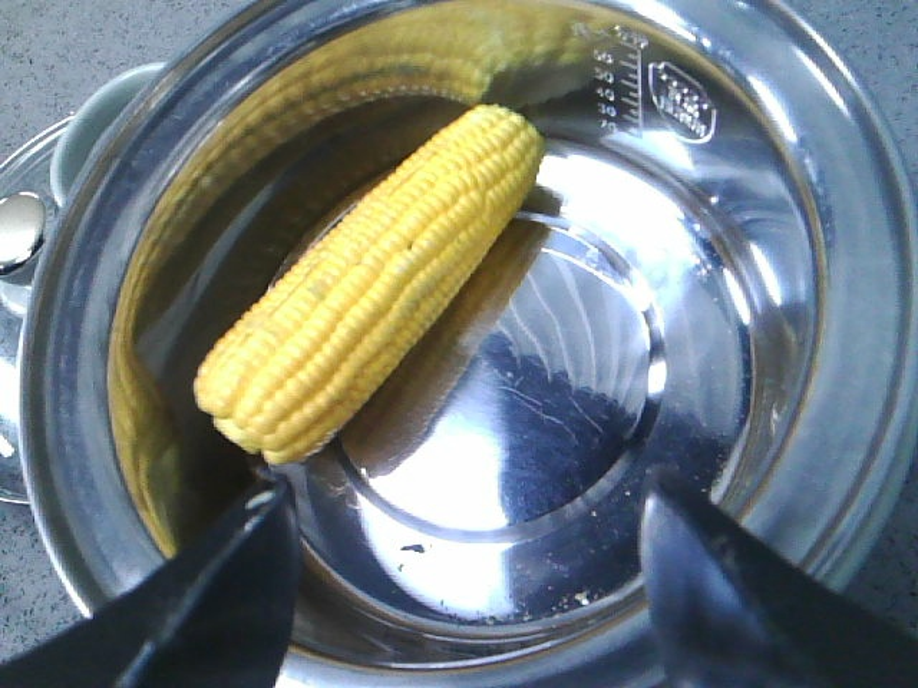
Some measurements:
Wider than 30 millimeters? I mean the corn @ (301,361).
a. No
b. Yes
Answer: b.
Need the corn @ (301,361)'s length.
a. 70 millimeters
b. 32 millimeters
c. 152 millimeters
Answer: c.
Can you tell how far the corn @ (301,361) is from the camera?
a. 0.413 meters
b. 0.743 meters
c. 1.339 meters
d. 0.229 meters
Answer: d.
